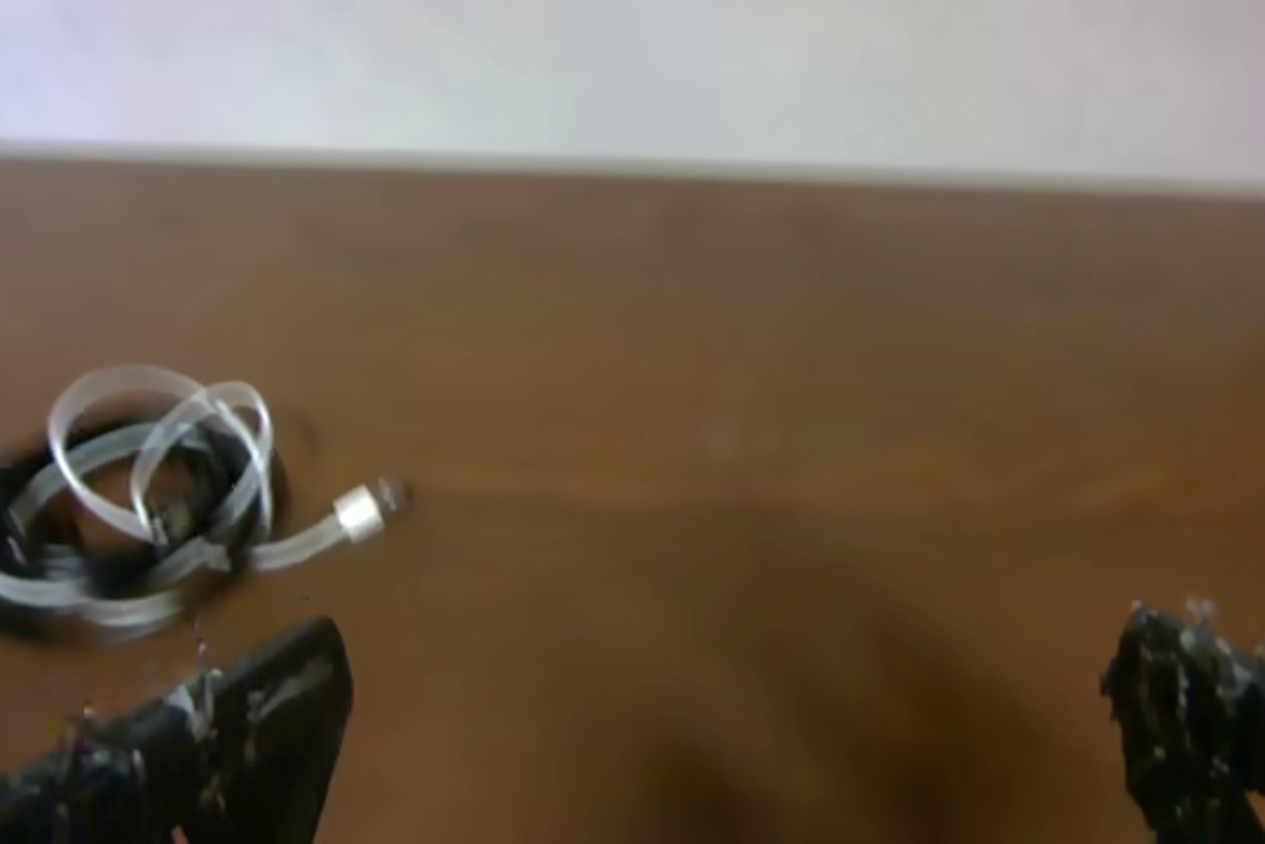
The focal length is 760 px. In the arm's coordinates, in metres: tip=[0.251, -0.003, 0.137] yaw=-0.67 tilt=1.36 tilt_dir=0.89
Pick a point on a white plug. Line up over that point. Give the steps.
White plug: pixel (366, 509)
Going straight down, the gripper lands: below the image
Error right in the image ≈ -0.136 m
Error up in the image ≈ 0.162 m
Image right, in the arm's axes = (cos(yaw), sin(yaw)) = (cos(-0.67), sin(-0.67)) = (0.784, -0.621)
Image up, in the arm's axes = (-sin(yaw), cos(yaw)) = (0.621, 0.784)
Move = error right × image right + error up × image up = -0.136 × (0.784, -0.621) + 0.162 × (0.621, 0.784) = (-0.006, 0.211) m
New position = tip + move = (0.251, -0.003) + (-0.006, 0.211) = (0.245, 0.208) m
Distance to move = √((-0.006)² + 0.211²) = 0.211 m
Lined up before the move (within 0.02 m)? 0.211 ≥ 0.02, so no
